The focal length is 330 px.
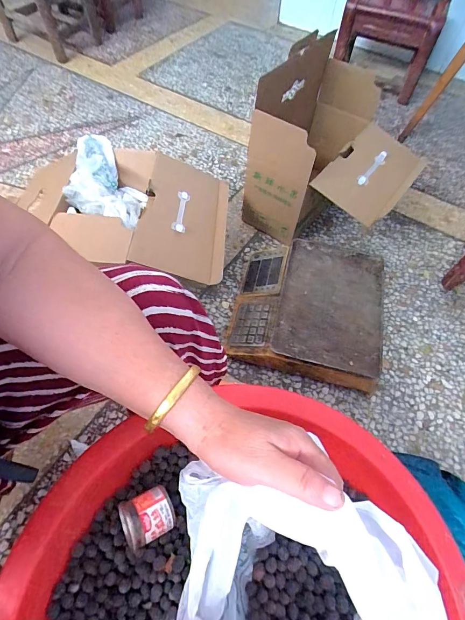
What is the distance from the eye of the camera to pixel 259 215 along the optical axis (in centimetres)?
98.3

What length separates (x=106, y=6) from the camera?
5.564 ft

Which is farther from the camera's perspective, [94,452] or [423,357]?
[423,357]

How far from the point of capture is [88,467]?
1.305 ft

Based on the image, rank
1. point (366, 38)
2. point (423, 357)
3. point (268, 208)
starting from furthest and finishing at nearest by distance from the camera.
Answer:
point (366, 38)
point (268, 208)
point (423, 357)

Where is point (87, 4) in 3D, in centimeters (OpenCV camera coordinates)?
(-71.6, -151.6, 164.9)

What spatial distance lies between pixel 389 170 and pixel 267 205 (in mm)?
325

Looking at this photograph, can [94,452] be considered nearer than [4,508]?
Yes

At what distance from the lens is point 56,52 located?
1.642 metres

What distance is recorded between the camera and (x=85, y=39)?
1720mm

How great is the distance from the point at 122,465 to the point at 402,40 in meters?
1.773

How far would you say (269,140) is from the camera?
30.74 inches

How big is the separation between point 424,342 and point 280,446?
78.5 centimetres

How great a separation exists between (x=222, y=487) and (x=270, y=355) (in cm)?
48.0

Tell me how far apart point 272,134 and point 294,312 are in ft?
1.341

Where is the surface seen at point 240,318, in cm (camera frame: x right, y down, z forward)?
(1.9, 2.1, 81.8)

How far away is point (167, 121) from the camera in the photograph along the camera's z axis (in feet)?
4.409

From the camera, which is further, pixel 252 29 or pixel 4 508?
pixel 252 29

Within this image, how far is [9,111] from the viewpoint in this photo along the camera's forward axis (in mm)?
1348

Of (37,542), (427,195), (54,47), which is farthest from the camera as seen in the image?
(54,47)

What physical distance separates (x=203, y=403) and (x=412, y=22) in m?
1.618

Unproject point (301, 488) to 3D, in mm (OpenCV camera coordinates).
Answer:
(43, 112, 209)

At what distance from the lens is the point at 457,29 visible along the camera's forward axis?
4.236 ft
